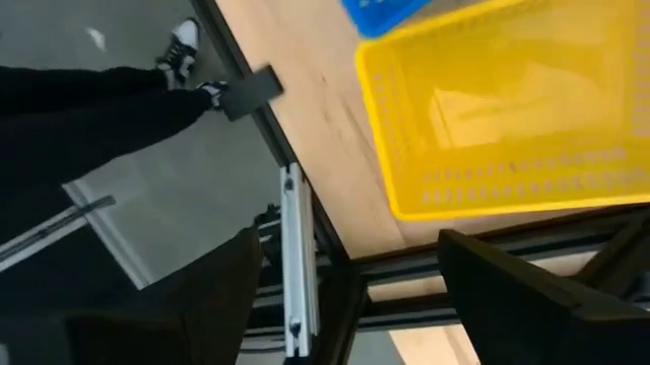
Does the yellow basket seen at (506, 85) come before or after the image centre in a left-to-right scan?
after

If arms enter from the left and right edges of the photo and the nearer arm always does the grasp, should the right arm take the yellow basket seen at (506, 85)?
yes

